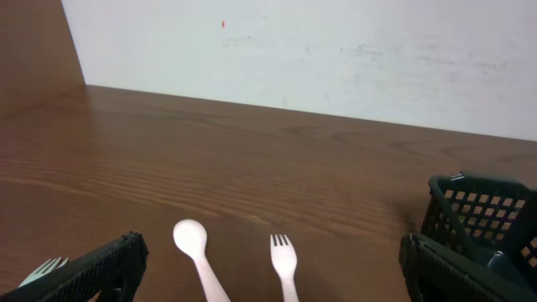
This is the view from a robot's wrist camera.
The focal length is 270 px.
Which vertical edge of the frame is the closest one to the black basket at 480,221, right or left?
Answer: right
Moving the black basket at 480,221 which way, right or left, would make it less off-centre in the picture?
Answer: left
